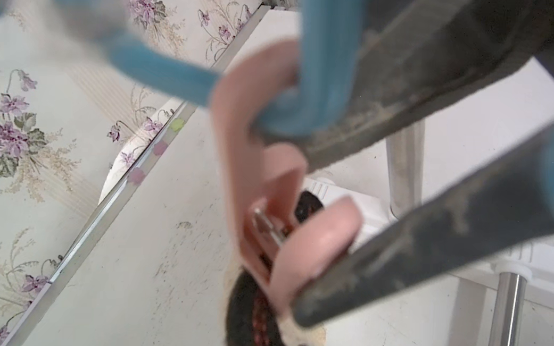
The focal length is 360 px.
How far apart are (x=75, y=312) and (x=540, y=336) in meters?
0.424

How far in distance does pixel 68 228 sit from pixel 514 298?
47.2cm

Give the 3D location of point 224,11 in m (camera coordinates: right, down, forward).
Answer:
(-0.084, -0.245, 0.573)

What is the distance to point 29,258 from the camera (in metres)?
0.425

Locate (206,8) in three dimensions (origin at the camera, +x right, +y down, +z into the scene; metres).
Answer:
(-0.108, -0.236, 0.545)

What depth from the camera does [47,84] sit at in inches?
15.85

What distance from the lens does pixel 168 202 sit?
43.0cm

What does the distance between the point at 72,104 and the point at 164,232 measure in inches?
7.15

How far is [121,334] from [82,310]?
0.061 metres

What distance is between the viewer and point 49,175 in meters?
0.427

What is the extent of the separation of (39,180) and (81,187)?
0.049m

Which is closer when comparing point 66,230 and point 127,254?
point 127,254

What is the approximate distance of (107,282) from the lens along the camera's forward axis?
39.8 cm

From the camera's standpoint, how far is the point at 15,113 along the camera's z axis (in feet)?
1.263

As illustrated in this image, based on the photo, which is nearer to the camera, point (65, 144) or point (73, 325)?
point (73, 325)

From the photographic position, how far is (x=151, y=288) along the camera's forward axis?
1.233ft

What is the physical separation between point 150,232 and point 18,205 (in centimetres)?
14.5

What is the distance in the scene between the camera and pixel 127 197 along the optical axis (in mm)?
460

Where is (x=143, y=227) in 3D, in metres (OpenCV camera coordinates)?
(-0.154, 0.058, 0.423)

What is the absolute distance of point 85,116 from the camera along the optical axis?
0.447 meters

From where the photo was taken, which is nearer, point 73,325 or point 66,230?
point 73,325
